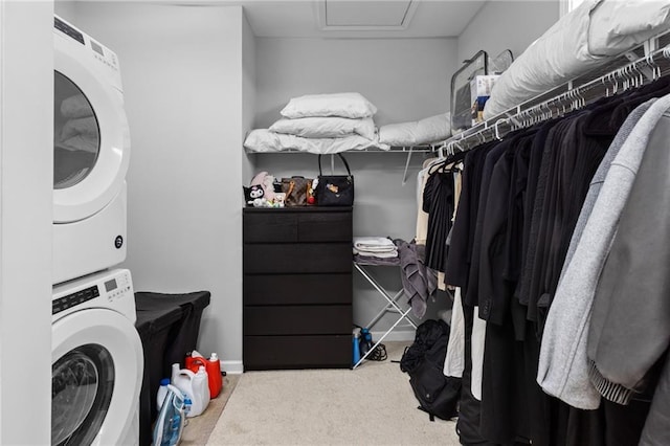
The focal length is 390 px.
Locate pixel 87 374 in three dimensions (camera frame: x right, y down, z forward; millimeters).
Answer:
(-855, 522, 1335)

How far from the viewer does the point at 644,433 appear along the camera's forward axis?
2.18ft

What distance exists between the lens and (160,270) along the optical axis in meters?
2.77

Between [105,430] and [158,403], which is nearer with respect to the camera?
[105,430]

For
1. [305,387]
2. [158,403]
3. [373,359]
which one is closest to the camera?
[158,403]

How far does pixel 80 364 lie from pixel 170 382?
0.90 m

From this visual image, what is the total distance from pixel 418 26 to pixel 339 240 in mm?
1863

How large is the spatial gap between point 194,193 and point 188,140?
38cm

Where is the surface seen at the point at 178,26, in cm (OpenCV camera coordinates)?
(-111, -140, 275)

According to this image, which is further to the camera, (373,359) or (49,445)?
(373,359)

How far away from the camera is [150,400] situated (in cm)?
180

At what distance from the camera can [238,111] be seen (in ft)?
9.07

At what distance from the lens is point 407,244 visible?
2.95 m

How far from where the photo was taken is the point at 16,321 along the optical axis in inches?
21.7

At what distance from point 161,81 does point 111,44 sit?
43 cm

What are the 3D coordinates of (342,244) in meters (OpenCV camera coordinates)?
(0.06, 0.15, 2.73)

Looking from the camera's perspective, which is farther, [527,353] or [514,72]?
[514,72]

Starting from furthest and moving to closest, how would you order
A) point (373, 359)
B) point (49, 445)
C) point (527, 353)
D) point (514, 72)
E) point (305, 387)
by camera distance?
point (373, 359) > point (305, 387) > point (514, 72) > point (527, 353) > point (49, 445)

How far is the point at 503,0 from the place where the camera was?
8.20 feet

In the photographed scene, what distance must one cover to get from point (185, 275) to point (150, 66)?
59.5 inches

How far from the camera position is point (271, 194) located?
9.27 ft

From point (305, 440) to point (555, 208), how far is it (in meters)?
1.61

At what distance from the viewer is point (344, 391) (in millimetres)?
2438
